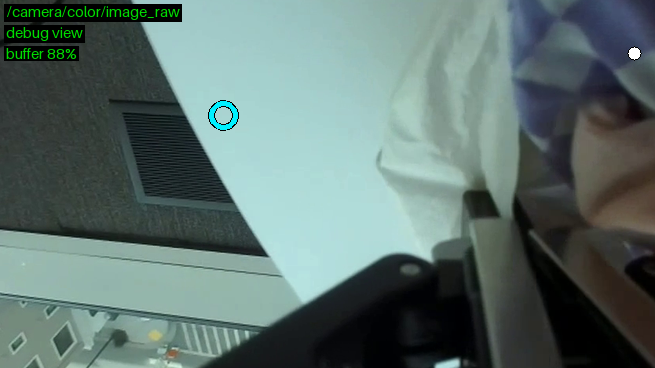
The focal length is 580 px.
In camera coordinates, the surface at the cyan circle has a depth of 9 in.
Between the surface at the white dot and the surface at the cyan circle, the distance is 6 in.
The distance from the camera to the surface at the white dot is 4 in.
